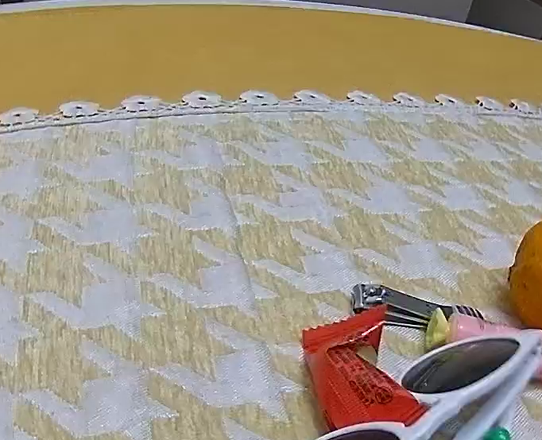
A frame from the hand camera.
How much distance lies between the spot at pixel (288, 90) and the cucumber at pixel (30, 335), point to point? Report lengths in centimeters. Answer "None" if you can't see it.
None
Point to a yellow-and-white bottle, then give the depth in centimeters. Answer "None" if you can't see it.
None
Say the depth of the red snack packet. Report lengths in centimeters. Answer "None" if you can't see it.
about 16.7 centimetres
Camera distance of the spot at pixel (393, 121)? Report lengths in centimeters.
about 36.3 centimetres
Estimate the extra distance from the camera to the spot at pixel (383, 300) compared with the spot at pixel (327, 346). Report lengths in centimeters.
about 3.8 centimetres
